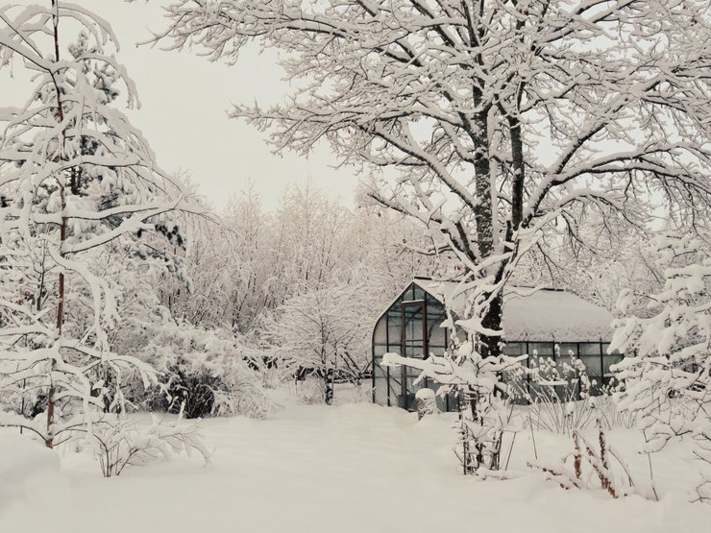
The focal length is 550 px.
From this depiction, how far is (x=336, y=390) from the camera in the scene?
22327mm

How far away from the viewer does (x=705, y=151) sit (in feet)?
27.7

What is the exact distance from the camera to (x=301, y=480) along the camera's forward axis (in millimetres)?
4368

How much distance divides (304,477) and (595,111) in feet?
19.9

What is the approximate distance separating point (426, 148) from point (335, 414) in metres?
6.70

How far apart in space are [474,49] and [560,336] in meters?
9.74

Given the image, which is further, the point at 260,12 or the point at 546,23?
the point at 260,12

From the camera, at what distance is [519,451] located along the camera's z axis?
7.13 metres

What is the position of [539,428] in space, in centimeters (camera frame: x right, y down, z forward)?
(299, 263, 884)

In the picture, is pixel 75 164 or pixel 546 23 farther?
pixel 546 23

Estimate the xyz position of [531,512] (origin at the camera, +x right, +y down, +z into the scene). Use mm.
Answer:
(1181, 1645, 3650)

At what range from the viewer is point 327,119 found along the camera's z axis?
8985 millimetres

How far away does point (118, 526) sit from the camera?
2953 millimetres

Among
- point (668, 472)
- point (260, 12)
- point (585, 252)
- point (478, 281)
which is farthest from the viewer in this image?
point (585, 252)

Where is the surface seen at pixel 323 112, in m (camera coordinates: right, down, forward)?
(-0.51, -2.49, 8.96)

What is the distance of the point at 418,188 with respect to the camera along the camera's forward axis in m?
6.82

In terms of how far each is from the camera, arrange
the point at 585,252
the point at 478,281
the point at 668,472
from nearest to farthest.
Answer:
the point at 478,281, the point at 668,472, the point at 585,252

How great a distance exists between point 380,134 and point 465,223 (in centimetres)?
238

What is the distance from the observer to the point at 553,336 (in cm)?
1437

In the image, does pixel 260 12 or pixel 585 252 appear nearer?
pixel 260 12

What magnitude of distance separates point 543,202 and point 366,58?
4547mm

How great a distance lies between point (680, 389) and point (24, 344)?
6059 mm

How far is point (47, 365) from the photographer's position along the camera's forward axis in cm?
371
